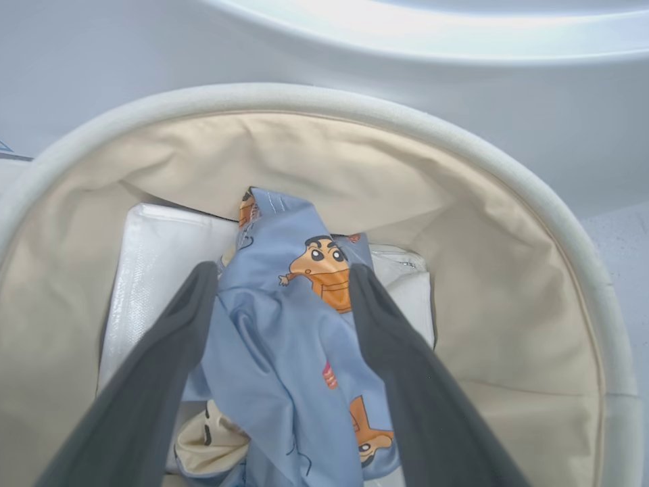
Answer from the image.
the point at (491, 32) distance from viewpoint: 15.2cm
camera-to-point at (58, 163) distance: 15.4cm
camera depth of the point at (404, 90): 17.6cm
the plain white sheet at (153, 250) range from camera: 24.1cm
